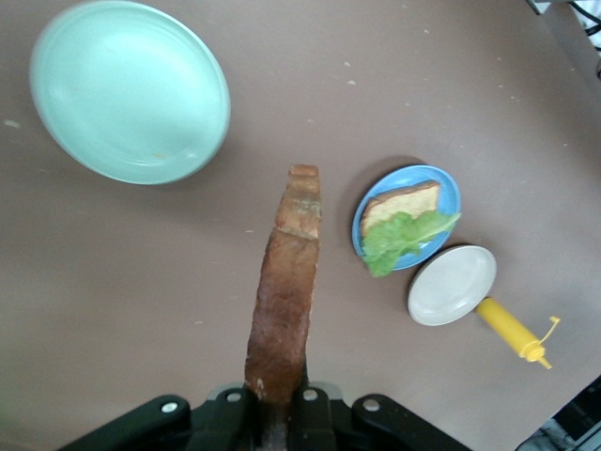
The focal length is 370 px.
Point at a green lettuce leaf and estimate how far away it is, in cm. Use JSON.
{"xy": [399, 241], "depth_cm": 60.6}
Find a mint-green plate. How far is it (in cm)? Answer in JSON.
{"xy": [131, 93], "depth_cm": 42.2}
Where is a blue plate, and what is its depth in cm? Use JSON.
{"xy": [445, 181], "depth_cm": 60.6}
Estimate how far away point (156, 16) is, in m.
0.385
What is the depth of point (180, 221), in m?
0.525
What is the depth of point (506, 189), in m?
0.680
